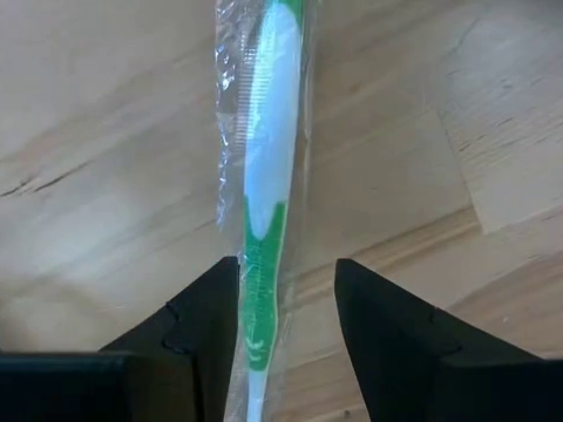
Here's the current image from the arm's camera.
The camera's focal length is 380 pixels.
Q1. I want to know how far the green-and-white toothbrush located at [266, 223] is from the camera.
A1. approximately 11.0 centimetres

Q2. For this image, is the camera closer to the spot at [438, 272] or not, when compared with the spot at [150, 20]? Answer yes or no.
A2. no

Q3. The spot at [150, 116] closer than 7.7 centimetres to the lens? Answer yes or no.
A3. no

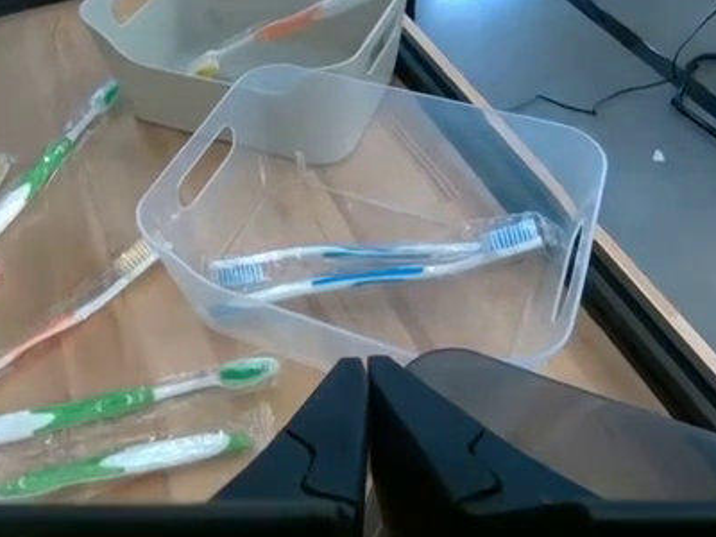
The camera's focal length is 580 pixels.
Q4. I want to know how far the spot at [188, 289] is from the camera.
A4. approximately 28.7 centimetres

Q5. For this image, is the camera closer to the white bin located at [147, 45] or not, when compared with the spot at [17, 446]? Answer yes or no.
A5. no

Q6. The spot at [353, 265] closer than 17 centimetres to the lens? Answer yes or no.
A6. no

